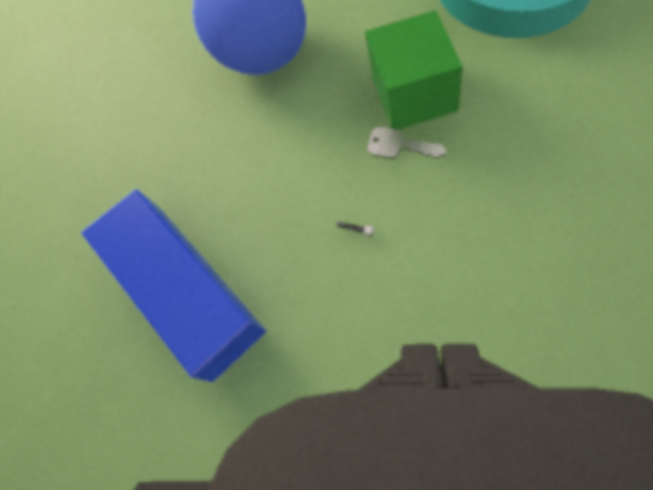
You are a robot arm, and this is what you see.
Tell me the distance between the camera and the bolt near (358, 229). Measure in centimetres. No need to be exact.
28
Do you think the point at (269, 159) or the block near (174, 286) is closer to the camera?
block near (174, 286)
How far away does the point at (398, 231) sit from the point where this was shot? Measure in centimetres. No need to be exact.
28
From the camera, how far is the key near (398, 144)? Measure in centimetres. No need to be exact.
30
